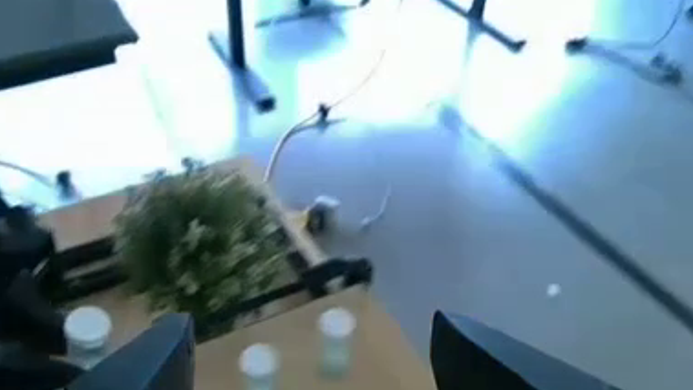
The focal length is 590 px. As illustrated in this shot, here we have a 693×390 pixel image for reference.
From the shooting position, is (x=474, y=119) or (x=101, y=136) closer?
(x=101, y=136)

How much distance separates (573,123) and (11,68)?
2.304 meters

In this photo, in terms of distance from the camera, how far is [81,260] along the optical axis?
0.742 metres

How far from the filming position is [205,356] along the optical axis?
49.8cm

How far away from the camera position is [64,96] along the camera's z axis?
2.598 meters

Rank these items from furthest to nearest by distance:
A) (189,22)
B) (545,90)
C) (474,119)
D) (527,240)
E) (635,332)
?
(189,22)
(545,90)
(474,119)
(527,240)
(635,332)

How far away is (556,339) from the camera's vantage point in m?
1.785

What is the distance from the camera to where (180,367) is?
0.087m

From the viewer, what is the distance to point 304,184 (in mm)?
2246

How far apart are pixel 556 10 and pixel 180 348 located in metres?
3.712

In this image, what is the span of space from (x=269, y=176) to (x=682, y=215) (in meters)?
1.474

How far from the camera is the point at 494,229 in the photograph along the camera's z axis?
2131mm

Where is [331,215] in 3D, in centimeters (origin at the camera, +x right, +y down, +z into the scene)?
(-5.9, 7.2, 210.7)

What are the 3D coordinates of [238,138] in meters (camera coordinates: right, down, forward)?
(-0.450, -0.233, 2.434)

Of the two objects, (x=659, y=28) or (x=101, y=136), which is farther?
(x=659, y=28)

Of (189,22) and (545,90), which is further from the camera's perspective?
(189,22)

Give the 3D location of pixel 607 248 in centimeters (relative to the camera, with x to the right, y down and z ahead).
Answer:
(85.6, 18.1, 209.3)

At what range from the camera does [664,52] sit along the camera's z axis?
125.37 inches

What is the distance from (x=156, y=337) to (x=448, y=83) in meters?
2.872

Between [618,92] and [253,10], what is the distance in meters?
1.892

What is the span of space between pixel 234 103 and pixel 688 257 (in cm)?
180.1

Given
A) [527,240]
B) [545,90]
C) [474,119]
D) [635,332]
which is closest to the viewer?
[635,332]

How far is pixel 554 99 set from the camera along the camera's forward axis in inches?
110.36
